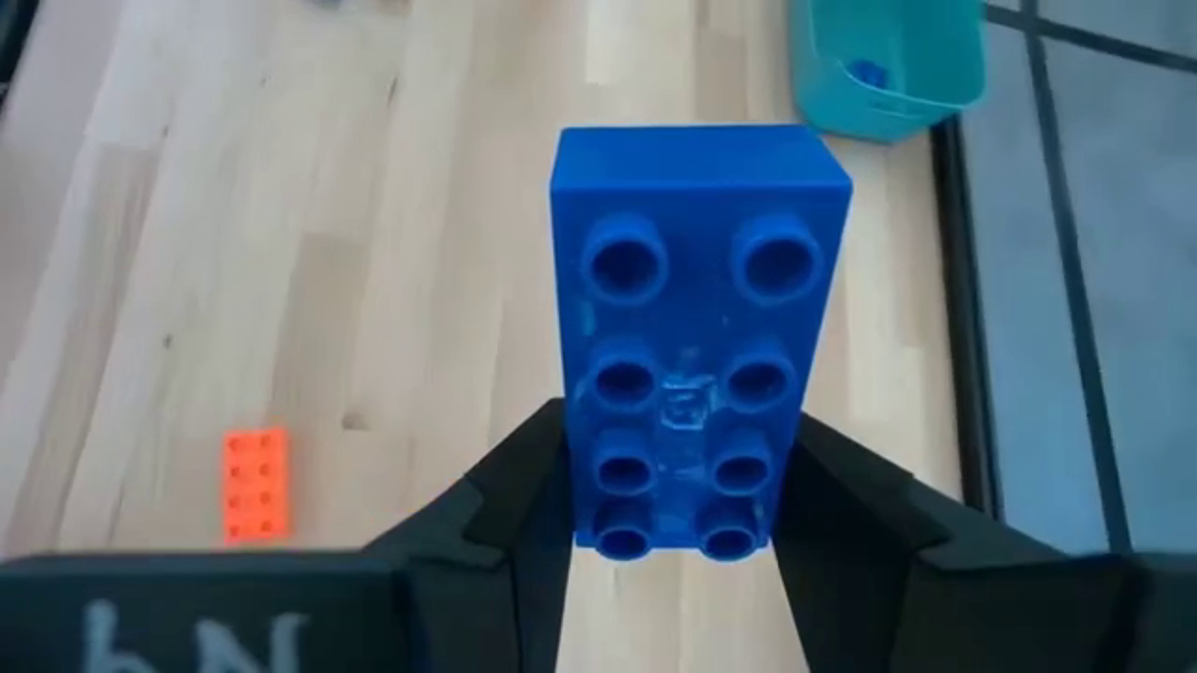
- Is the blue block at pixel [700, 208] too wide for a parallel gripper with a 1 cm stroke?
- yes
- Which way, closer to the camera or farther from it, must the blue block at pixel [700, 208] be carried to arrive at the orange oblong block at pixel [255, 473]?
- farther
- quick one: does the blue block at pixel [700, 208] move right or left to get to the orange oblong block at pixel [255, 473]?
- left
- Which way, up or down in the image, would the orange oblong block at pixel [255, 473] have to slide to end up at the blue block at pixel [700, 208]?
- up
